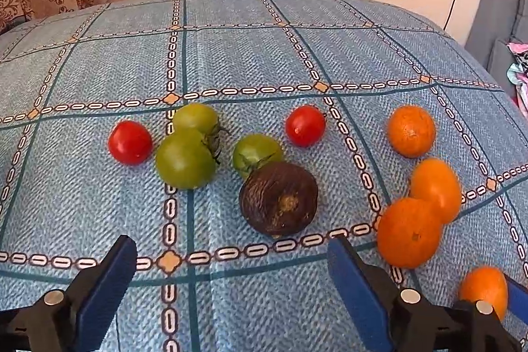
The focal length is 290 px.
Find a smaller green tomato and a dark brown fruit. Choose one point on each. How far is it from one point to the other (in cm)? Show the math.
Smaller green tomato: pixel (254, 150), depth ≈ 16.0 cm
Dark brown fruit: pixel (278, 200), depth ≈ 14.2 cm
Difference across the image ≈ 2.8 cm
Depth difference = 16.0 - 14.2 = 1.8 cm
Straight-line distance = √(difference across the image² + depth difference²) = √(2.8² + 1.8²) = 3.3 cm
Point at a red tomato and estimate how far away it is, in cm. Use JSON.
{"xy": [131, 143], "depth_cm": 17.0}
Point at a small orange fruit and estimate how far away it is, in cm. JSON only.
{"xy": [411, 131], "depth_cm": 17.1}
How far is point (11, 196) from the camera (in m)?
0.159
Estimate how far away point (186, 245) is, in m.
0.150
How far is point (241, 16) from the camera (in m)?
0.329
